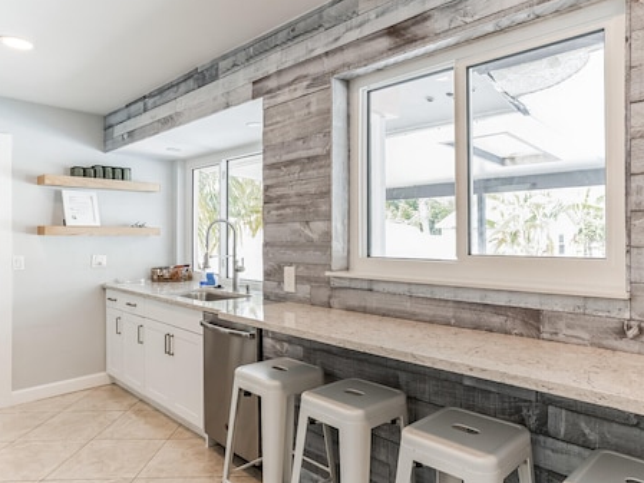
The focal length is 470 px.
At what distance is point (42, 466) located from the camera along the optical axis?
9.13ft

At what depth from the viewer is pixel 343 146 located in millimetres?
2283

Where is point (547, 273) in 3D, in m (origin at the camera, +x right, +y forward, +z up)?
(0.77, 1.54, -0.11)

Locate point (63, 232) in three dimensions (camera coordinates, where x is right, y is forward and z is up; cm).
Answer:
(-201, 388, 6)

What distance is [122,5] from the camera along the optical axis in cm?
231

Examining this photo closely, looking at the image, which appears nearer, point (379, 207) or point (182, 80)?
point (379, 207)

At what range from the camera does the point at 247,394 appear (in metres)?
2.55

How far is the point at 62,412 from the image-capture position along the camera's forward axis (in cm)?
362

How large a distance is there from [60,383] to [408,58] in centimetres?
374

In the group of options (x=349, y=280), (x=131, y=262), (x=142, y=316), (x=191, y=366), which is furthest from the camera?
(x=131, y=262)

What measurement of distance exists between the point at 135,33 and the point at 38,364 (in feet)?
9.08

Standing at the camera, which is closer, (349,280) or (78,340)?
(349,280)

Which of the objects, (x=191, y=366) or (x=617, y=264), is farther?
(x=191, y=366)

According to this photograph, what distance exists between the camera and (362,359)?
199 cm

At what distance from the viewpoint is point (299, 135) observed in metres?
2.44

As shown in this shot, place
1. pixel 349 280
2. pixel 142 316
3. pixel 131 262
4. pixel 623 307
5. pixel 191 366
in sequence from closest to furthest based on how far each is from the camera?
pixel 623 307 < pixel 349 280 < pixel 191 366 < pixel 142 316 < pixel 131 262

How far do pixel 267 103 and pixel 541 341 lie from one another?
189 centimetres

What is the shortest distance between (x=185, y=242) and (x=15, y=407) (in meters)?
1.85

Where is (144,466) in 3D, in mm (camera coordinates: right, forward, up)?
(-995, 2723, -1272)

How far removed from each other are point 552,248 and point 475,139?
52 cm

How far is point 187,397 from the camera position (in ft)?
10.00

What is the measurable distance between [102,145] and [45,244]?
3.22ft

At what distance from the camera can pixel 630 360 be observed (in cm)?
122
